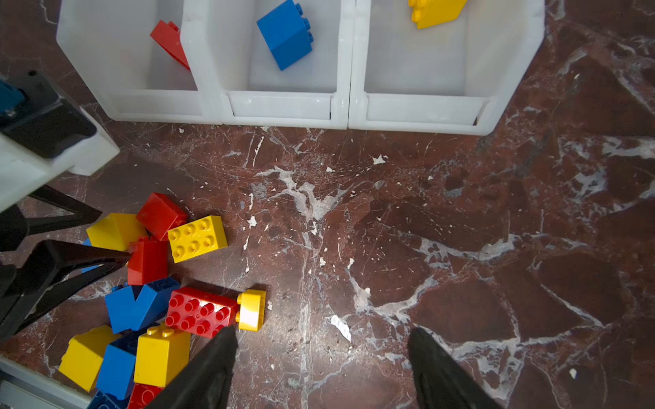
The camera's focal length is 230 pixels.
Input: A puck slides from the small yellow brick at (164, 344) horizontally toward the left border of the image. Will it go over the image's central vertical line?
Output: no
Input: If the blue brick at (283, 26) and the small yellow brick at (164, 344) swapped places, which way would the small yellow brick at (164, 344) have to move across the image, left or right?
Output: right
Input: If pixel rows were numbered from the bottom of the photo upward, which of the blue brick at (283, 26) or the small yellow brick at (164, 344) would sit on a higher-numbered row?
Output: the blue brick
